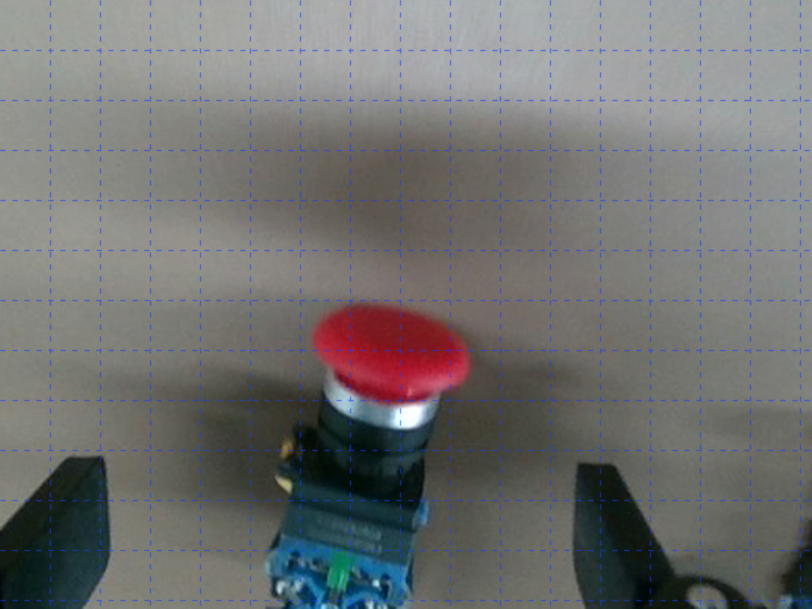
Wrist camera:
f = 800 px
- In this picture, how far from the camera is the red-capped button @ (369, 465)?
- 7.6 inches.
